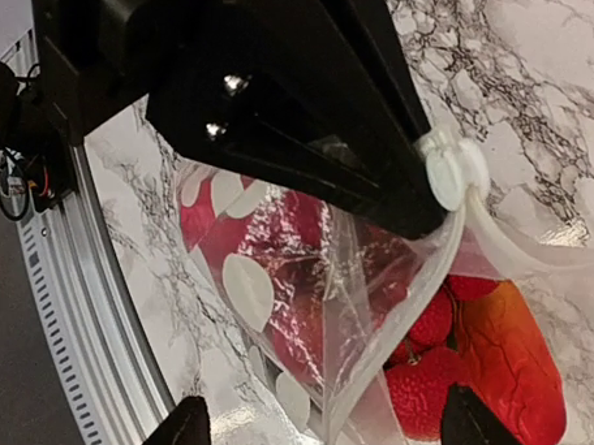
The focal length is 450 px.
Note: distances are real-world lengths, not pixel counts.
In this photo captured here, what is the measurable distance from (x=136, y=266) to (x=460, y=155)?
0.39 metres

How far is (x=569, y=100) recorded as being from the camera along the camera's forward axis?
329 millimetres

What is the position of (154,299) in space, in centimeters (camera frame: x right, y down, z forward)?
(-13.7, 7.5, 41.5)

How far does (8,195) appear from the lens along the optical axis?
50.7 cm

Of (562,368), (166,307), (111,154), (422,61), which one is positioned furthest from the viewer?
(111,154)

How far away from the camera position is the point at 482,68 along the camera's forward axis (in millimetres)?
357

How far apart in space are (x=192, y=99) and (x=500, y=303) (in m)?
0.17

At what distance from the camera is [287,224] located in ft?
0.51

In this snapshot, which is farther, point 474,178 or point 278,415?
point 278,415

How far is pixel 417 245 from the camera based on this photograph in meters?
0.12

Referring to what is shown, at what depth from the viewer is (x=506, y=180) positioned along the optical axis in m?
0.34

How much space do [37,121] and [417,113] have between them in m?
0.50

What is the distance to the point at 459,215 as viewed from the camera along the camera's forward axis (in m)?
0.11

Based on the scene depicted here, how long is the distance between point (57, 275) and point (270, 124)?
433mm

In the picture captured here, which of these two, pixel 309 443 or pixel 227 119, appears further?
pixel 309 443

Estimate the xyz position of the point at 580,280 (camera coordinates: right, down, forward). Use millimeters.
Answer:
(223, 49, 306)

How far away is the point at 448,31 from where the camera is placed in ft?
1.22

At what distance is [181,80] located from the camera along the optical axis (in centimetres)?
10.6

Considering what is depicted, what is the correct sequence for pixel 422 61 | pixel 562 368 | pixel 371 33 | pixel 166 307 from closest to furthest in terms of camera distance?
pixel 371 33 → pixel 562 368 → pixel 422 61 → pixel 166 307

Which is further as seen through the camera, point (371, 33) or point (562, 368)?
point (562, 368)

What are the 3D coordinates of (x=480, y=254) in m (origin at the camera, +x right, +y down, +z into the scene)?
(0.052, 0.010, 0.120)

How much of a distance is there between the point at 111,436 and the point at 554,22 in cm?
59.7

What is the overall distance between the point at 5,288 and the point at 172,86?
1.709 feet
